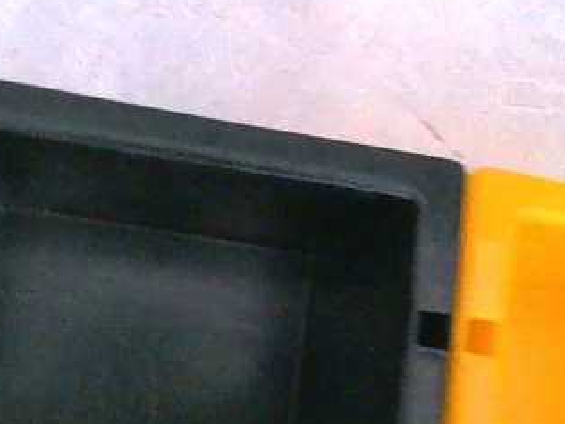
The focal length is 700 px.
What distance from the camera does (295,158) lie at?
138 millimetres

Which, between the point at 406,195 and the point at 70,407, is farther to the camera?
the point at 70,407

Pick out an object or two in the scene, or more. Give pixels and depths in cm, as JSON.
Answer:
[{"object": "black container", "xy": [99, 297], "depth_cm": 19.8}]

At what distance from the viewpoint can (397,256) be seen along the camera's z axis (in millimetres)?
148

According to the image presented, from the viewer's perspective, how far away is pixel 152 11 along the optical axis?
8.63 inches

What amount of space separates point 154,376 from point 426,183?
0.329 ft

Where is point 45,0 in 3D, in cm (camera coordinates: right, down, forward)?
(-7.2, -6.3, 21.3)

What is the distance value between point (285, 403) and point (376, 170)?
0.300 ft

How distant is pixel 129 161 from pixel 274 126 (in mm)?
88

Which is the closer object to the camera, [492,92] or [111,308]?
[111,308]

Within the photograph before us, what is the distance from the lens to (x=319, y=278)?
207 mm

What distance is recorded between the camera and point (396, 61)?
233 mm

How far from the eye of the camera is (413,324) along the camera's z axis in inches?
5.37

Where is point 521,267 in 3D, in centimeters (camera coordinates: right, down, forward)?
(6.4, 1.5, 19.0)

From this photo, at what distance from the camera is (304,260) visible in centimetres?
21.2

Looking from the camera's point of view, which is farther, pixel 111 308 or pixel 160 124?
pixel 111 308

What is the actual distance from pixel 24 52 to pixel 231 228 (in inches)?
3.27

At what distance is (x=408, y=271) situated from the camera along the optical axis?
0.141 meters
